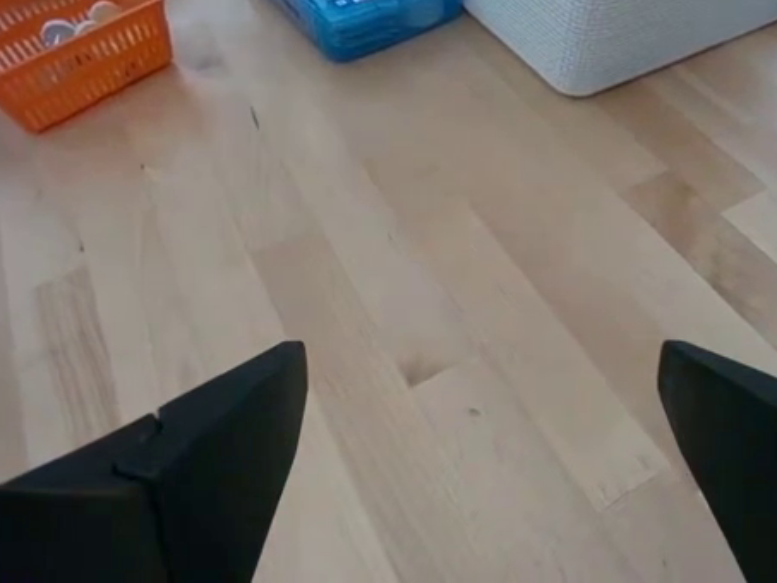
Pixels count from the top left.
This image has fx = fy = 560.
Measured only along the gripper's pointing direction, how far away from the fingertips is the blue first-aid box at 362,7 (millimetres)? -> about 387 mm
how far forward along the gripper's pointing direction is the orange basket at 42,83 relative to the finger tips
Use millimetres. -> about 318 mm
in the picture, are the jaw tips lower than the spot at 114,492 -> no
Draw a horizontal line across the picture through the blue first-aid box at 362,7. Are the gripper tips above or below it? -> below
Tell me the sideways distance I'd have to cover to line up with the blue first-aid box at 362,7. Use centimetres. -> left by 7 cm
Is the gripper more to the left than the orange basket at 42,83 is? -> no
